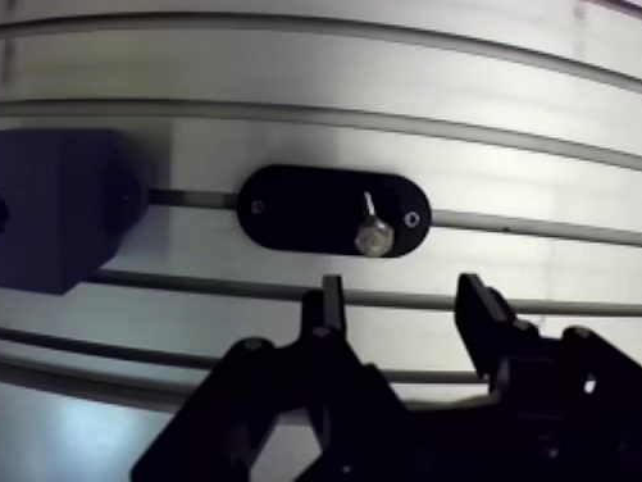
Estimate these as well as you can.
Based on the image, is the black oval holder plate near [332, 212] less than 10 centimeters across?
yes
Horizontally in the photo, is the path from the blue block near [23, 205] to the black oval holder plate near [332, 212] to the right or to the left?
right
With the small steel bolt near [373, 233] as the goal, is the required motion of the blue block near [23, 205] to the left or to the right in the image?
right
